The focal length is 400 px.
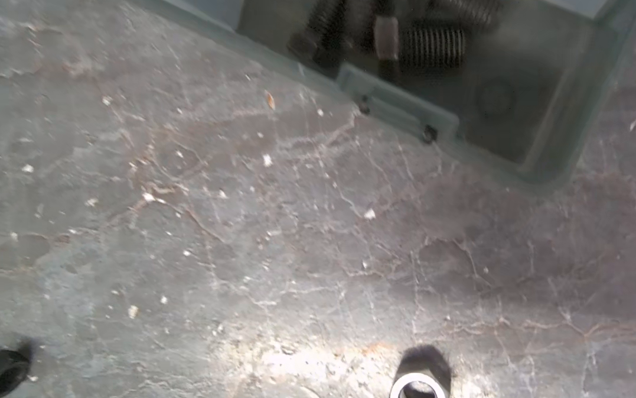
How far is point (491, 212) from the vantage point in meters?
0.153

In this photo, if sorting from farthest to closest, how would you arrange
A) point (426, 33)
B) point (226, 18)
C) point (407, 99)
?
point (226, 18) → point (426, 33) → point (407, 99)

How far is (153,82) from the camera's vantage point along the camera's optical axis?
0.689ft

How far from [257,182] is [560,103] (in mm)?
133

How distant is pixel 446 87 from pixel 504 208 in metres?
0.052

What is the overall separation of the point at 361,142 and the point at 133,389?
0.166 meters

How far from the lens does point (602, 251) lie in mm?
137

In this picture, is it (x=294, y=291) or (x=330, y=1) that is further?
(x=294, y=291)

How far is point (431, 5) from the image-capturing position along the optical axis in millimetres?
144

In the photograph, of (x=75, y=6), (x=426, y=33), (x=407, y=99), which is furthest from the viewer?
(x=75, y=6)

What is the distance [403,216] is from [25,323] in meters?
0.212

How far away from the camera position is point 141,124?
214mm

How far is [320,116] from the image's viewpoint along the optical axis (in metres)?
0.180

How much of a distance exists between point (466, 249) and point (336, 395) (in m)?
0.087

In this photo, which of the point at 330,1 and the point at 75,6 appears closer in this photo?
the point at 330,1

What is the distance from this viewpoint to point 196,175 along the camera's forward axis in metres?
0.203

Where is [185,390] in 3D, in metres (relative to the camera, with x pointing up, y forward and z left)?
(-0.089, 0.209, 0.063)

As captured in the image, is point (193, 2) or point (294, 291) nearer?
point (193, 2)

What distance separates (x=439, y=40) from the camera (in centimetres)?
14.5

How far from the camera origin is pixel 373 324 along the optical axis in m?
0.173

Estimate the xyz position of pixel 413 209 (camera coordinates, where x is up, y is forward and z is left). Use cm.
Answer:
(-0.4, 16.5, -4.2)

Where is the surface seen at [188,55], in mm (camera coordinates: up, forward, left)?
(61, 203, 57)

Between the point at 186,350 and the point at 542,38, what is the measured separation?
8.18 inches
